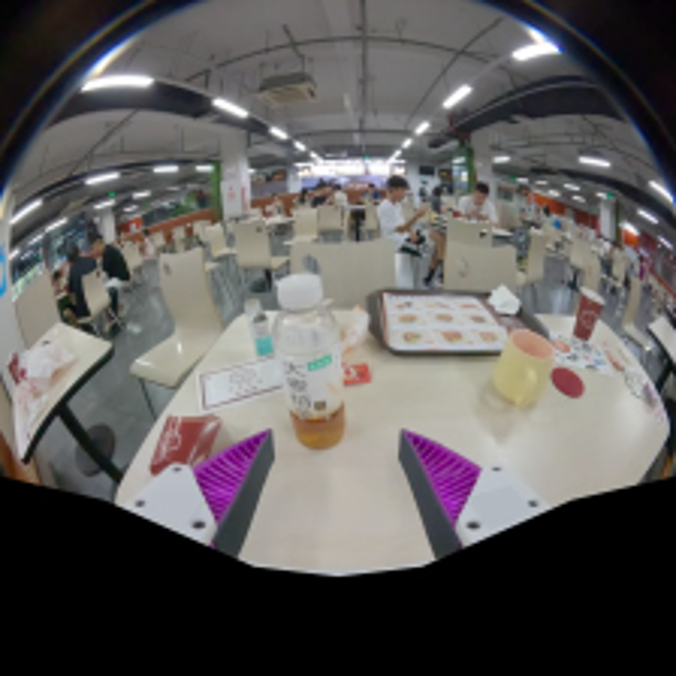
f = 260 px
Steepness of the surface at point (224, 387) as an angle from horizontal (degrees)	1
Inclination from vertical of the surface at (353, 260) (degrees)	12
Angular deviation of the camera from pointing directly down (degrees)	58
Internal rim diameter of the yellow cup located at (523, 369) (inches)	3.1
